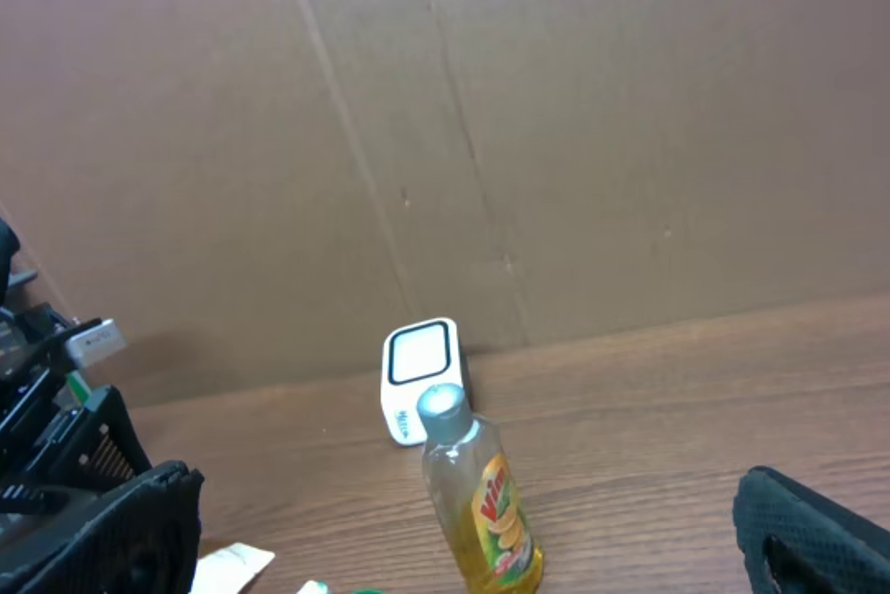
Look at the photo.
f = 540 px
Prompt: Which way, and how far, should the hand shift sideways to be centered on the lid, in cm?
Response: left: 2.3

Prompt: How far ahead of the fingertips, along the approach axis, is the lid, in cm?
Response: 18.7

